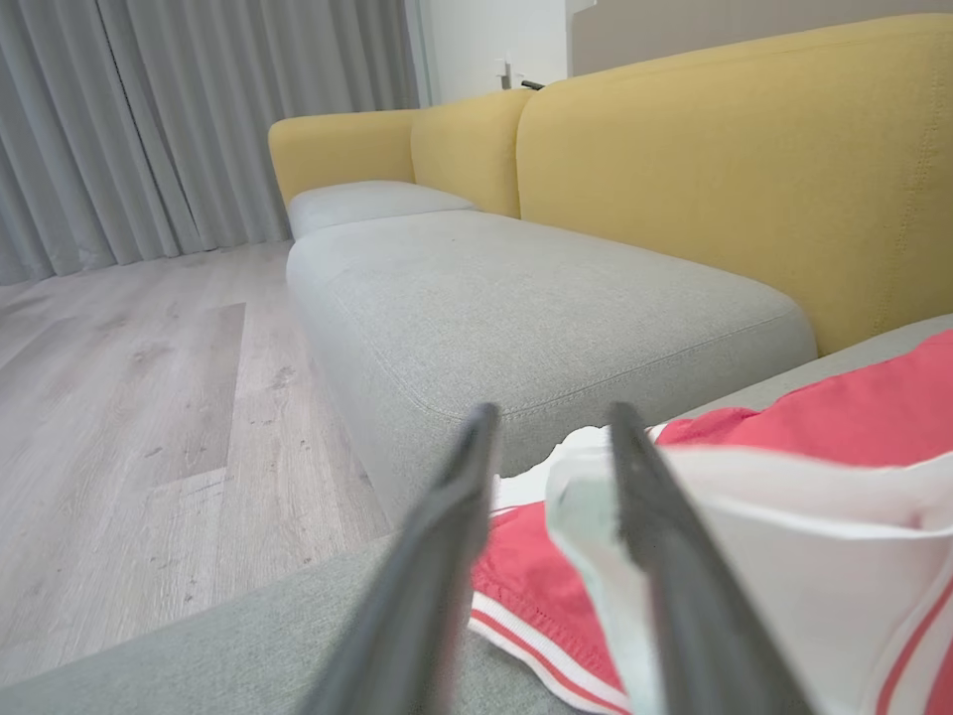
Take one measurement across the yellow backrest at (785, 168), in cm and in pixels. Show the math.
True size ≈ 43.7 cm
Edges: (763, 40), (812, 322)
Size in pixels = √((812 − 763)² + (322 − 40)²) = 286 px
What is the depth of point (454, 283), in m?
0.675
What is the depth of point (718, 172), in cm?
78.2
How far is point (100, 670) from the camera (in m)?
0.201
